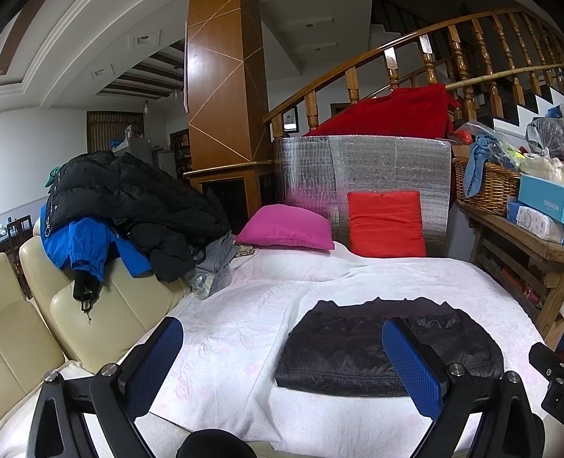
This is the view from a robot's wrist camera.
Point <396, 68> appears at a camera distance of 106.8 centimetres.
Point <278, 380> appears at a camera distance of 41.1 centimetres.
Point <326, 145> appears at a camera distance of 125.6 centimetres.
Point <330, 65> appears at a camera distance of 385.9 centimetres.
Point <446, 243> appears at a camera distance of 120.4 centimetres.
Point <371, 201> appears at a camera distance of 122.3 centimetres.
